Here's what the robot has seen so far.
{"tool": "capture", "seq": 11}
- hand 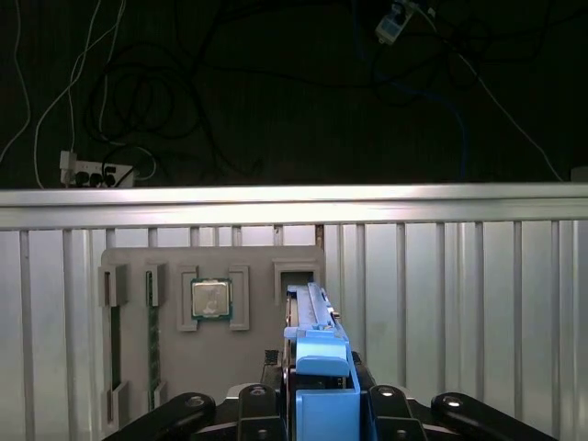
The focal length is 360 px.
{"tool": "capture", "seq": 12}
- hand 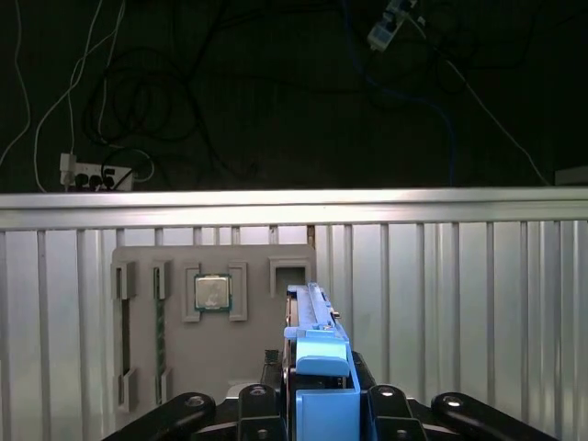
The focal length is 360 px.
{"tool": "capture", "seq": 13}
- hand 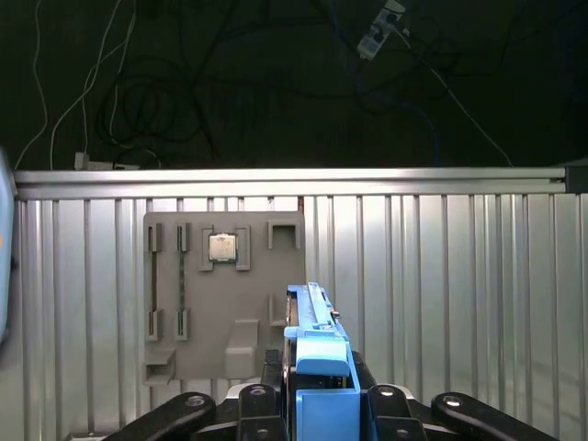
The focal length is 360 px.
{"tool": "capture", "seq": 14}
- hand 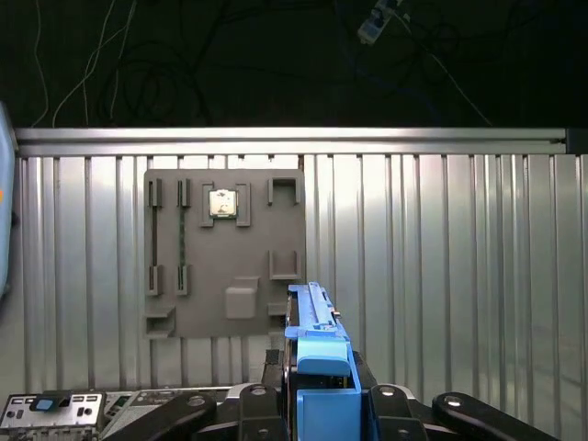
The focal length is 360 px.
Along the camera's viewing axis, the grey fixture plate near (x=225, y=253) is 470 mm out.
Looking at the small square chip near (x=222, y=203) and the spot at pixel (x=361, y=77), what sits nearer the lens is the small square chip near (x=222, y=203).
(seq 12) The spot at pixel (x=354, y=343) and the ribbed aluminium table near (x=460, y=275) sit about 139 mm from each other.
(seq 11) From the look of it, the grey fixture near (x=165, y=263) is 335 mm from the camera.
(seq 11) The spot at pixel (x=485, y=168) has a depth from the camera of 1210 mm.
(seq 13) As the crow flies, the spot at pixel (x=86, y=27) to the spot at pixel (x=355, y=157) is 1065 mm.
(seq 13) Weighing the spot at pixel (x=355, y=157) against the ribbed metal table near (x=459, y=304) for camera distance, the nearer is the ribbed metal table near (x=459, y=304).
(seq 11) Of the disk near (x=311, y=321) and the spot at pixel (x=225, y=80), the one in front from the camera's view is the disk near (x=311, y=321).
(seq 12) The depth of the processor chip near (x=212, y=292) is 361 mm.
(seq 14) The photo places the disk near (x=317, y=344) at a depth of 124 mm.
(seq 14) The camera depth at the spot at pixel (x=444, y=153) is 499 mm.
